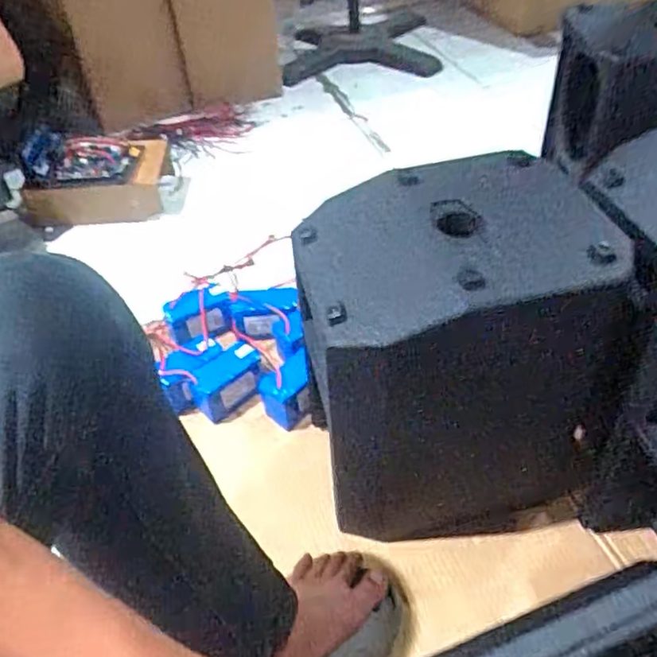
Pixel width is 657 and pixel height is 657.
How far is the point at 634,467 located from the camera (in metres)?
0.71

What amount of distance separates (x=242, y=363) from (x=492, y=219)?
1.549ft

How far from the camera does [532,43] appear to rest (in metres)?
1.87

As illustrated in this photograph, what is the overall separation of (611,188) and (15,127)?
1118mm

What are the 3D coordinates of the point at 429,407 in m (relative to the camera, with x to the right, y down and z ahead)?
(0.109, 0.085, 0.670)

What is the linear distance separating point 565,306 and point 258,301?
578 mm

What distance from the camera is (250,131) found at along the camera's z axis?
165.7cm

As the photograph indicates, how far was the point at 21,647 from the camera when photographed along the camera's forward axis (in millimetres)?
278

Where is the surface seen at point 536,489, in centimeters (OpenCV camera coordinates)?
(25.6, 19.8, 76.9)

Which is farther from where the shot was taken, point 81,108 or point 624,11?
point 81,108

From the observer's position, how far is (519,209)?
24.66 inches

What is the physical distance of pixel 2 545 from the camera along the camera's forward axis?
29.6 cm

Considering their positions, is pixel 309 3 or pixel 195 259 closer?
pixel 195 259

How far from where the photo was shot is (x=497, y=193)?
0.64m

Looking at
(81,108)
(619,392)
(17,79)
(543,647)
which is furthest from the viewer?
(81,108)

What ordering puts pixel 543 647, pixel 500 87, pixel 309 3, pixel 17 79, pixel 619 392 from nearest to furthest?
pixel 543 647 → pixel 619 392 → pixel 17 79 → pixel 500 87 → pixel 309 3

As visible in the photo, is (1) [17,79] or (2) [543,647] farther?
(1) [17,79]

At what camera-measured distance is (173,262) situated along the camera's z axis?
178.6 cm

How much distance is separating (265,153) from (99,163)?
500mm

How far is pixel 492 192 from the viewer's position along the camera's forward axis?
0.65 m

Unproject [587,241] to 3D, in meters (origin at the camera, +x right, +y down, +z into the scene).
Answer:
(0.244, -0.082, 0.590)

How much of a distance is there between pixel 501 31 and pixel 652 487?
1881mm

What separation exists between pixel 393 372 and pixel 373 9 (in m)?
1.92
